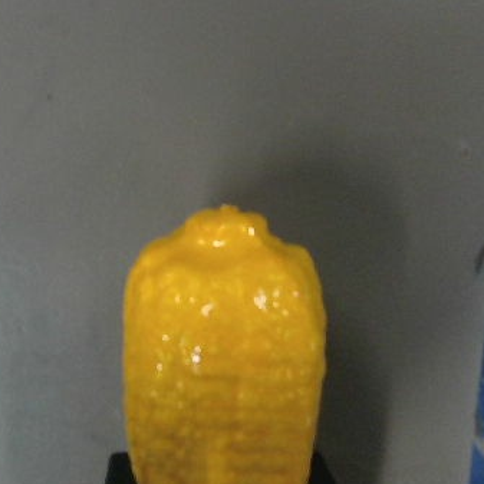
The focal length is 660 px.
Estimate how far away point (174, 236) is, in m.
0.14
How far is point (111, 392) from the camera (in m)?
0.18
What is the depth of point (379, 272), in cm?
17.1
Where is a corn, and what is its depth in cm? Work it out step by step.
Location: (223, 366)
Opposite edges: (125, 400), (320, 400)
Apparent size = 320 − 125 = 195 px
Physical size ≈ 4.0 cm
Distance from the camera = focal length × physical size / apparent size = 660 × 4.0 / 195 = 13.5 cm
